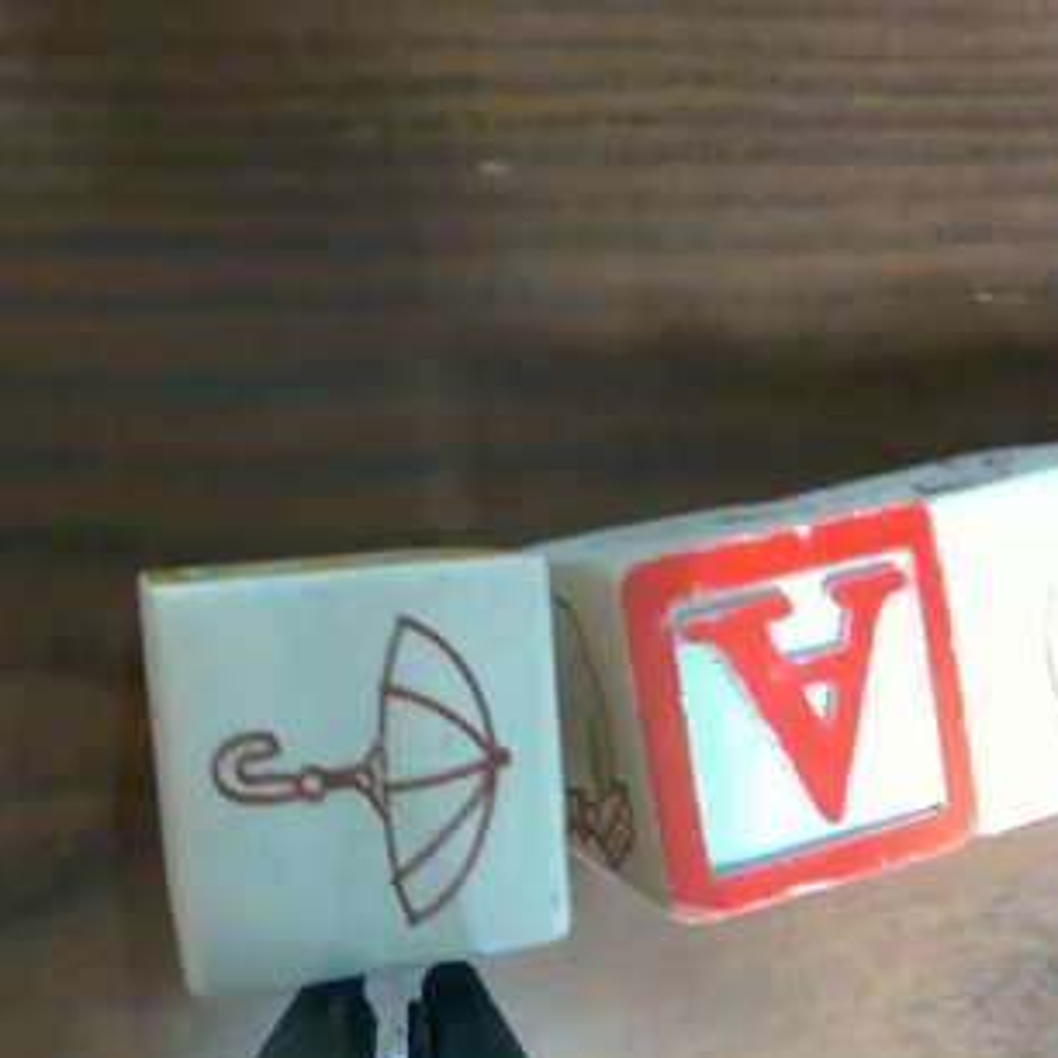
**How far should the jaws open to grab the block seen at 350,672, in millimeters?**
29 millimeters

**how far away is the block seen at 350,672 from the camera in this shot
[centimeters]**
8.1 centimeters

